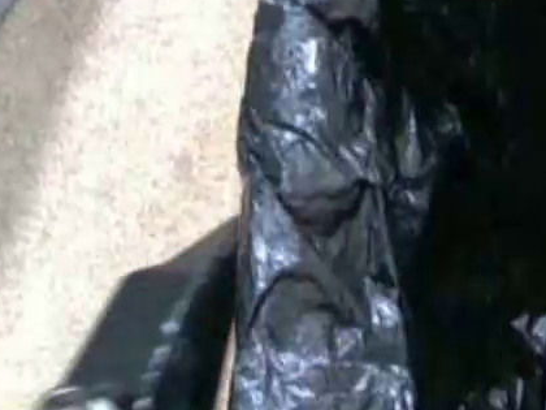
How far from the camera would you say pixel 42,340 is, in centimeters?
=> 38.9 centimeters
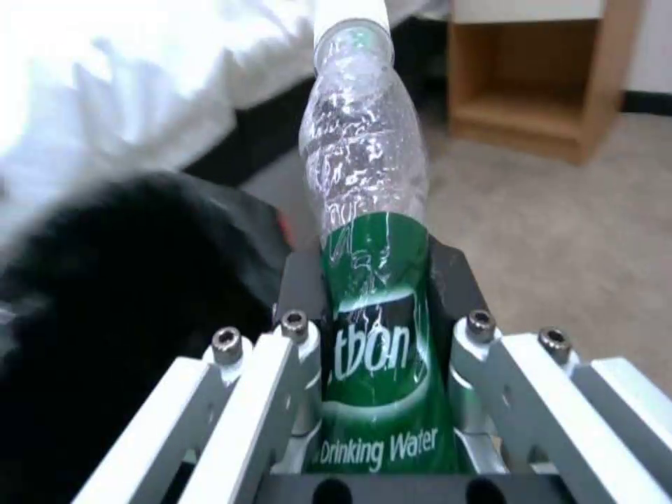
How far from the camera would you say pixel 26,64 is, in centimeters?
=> 46.4 centimeters
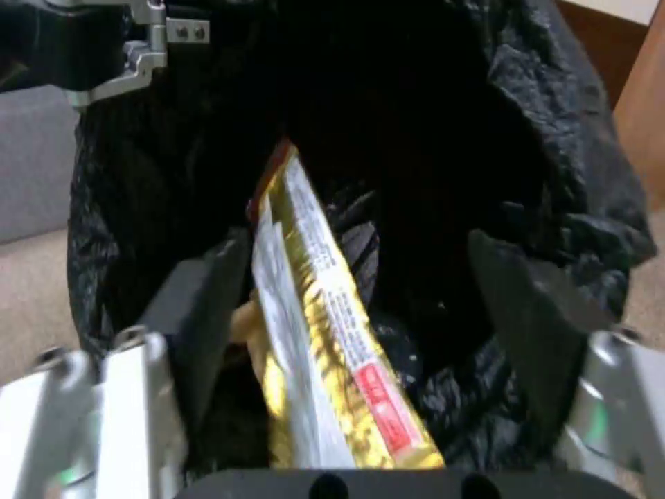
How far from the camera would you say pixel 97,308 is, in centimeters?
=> 17.3 centimeters
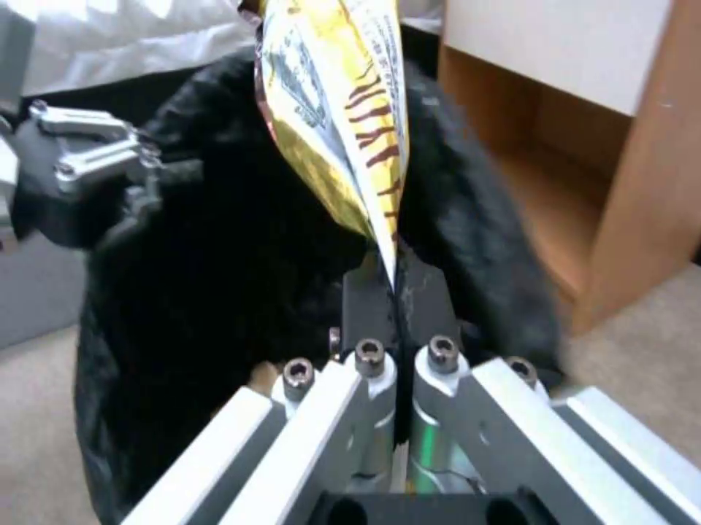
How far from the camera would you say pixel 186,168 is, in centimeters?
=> 24.2 centimeters
